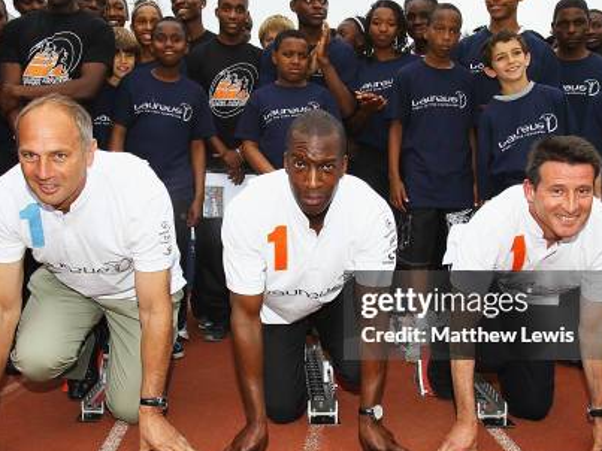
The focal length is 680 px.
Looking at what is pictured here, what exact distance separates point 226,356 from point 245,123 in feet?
5.15

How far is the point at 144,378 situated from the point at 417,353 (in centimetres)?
226

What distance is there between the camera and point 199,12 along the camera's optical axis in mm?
5714

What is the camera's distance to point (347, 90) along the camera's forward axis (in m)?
4.78

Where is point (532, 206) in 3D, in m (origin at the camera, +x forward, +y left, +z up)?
(3.17, -1.05, 0.09)

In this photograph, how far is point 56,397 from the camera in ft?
12.7

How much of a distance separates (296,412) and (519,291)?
52.8 inches

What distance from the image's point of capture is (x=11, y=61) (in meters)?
4.32

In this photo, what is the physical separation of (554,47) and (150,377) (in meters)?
4.29

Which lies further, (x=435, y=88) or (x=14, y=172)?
(x=435, y=88)

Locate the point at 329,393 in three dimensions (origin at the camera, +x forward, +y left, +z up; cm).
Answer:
(366, -15, -89)

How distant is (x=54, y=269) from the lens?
3.34m

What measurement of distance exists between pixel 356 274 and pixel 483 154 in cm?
155

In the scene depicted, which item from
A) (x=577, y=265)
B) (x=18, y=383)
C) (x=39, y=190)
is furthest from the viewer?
(x=18, y=383)

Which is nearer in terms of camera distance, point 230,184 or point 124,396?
point 124,396

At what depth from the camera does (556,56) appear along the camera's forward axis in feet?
15.5

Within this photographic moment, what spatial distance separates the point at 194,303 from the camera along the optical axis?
17.0 ft

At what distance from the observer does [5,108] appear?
418cm

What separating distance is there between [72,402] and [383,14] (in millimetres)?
3502

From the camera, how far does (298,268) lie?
3174 mm

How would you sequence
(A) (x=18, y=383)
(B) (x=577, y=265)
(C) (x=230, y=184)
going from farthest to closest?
(C) (x=230, y=184) → (A) (x=18, y=383) → (B) (x=577, y=265)

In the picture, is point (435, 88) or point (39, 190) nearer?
point (39, 190)

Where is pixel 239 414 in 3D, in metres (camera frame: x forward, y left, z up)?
(3.61, 0.32, -1.00)
